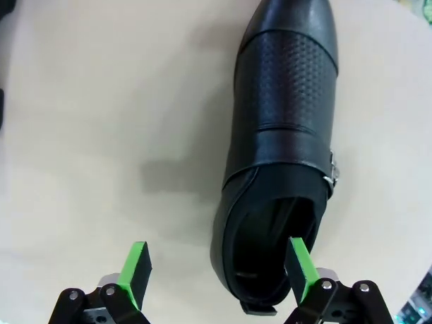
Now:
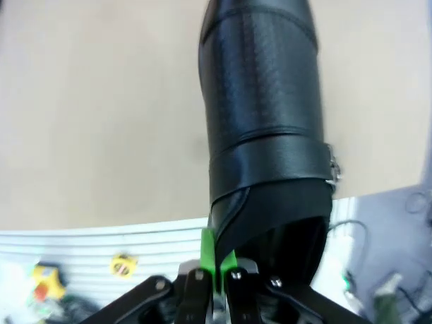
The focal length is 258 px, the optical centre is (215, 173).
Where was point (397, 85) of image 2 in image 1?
[389, 296]
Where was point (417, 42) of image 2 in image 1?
[425, 261]
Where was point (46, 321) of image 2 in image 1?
out of view
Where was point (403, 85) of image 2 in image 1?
[393, 294]
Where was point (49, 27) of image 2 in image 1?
[76, 204]
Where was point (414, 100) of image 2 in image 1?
[396, 301]
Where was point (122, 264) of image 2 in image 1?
out of view
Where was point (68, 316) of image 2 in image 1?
out of view
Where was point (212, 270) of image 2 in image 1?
on the gripper
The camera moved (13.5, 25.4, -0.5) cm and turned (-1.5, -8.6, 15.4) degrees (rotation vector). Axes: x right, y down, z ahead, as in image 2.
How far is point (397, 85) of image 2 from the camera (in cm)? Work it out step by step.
Match in image 1: (389, 296)
Lens distortion: too large to triangulate
Depth ≈ 31.1 cm
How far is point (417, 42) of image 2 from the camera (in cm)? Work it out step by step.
Match in image 1: (425, 261)
Lens distortion: too large to triangulate
Depth ≈ 28.4 cm
